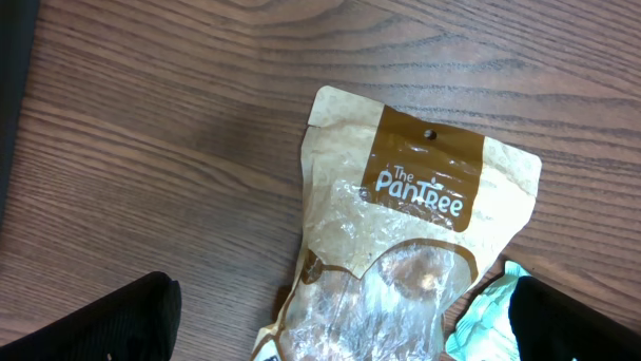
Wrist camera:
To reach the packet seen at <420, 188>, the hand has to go right.
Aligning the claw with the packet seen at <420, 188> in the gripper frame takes 5 centimetres to the right and 3 centimetres down.
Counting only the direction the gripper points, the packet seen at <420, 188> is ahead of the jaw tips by 11 centimetres.
